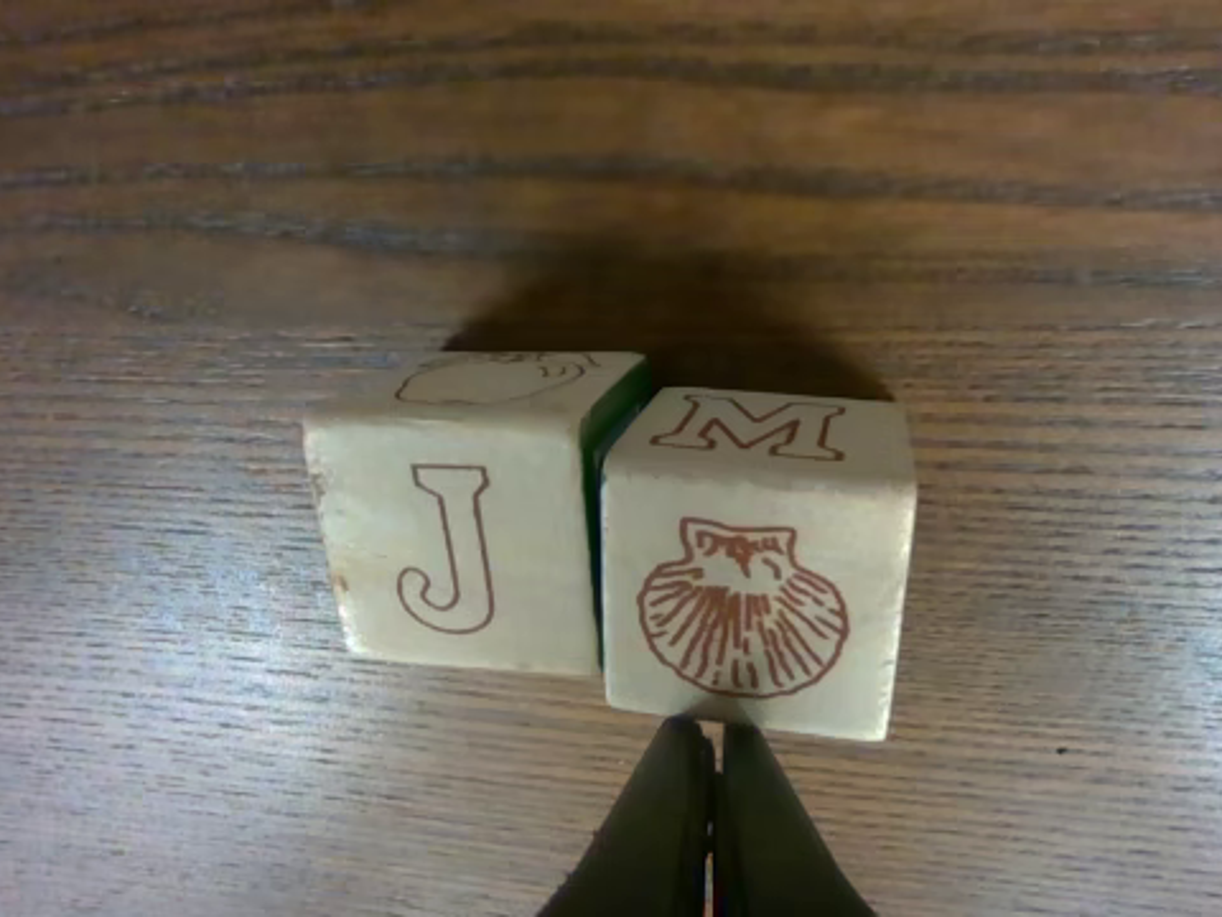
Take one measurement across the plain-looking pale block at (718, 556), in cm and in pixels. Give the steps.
True size ~ 2.9 cm
Edge pixels: (605, 546), (904, 573)
Size in pixels = sqrt((904 - 605)**2 + (573 - 546)**2) = 300 px
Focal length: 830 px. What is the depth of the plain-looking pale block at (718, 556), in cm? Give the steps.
Distance from the camera = focal length * true size / size in pixels = 830 * 2.9 / 300 = 8.0 cm
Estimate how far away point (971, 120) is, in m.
0.092
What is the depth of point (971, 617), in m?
0.112
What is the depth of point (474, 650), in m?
0.090
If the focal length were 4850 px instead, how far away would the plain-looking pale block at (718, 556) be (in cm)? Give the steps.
Distance from the camera = focal length * true size / size in pixels = 4850 * 2.9 / 300 = 46.9 cm
